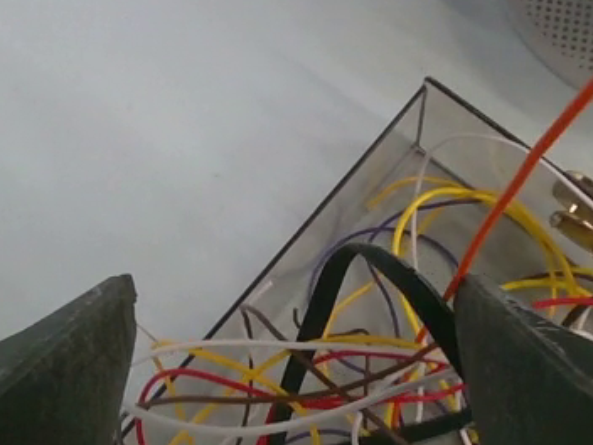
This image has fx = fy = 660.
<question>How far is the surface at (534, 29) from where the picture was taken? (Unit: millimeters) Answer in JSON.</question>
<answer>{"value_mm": 312}</answer>
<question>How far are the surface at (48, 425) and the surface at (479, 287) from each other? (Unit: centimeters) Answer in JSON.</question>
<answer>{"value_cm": 8.6}</answer>
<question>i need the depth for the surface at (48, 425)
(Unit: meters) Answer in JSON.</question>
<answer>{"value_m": 0.102}</answer>
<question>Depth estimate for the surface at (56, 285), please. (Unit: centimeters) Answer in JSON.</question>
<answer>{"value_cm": 30.9}</answer>
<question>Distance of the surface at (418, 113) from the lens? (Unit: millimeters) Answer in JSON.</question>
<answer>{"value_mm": 267}</answer>
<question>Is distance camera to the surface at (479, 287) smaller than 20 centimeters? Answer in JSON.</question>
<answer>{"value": true}</answer>
